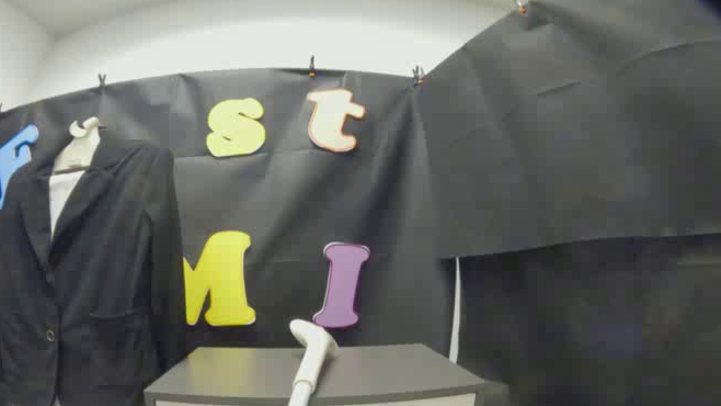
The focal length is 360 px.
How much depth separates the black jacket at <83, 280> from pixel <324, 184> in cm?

roughly 65 centimetres

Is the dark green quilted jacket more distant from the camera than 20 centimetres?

I'd need a view that shows the dark green quilted jacket, and this one doesn't.

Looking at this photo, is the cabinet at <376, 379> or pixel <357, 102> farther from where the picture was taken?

pixel <357, 102>

